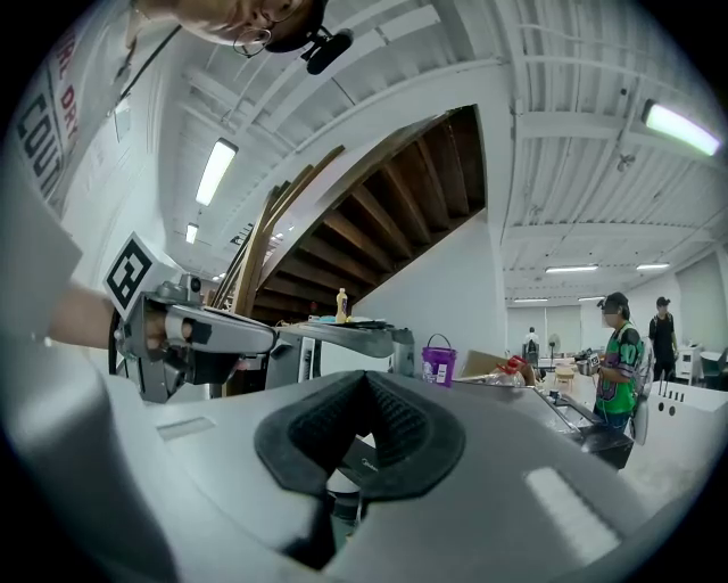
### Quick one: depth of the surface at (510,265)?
126.0 in

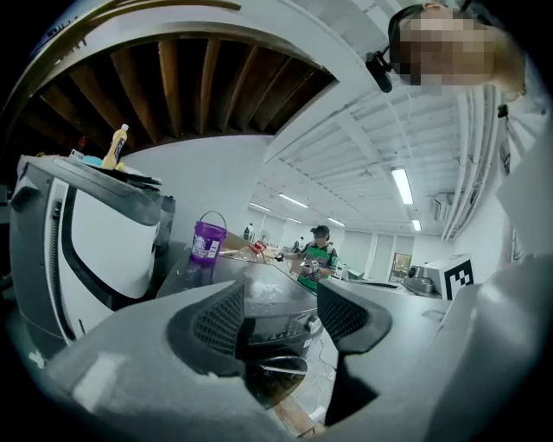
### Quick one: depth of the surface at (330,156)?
83.6 in

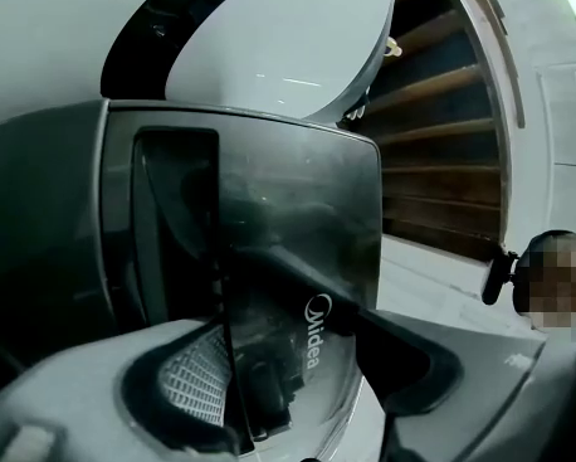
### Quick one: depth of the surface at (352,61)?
9.7 in

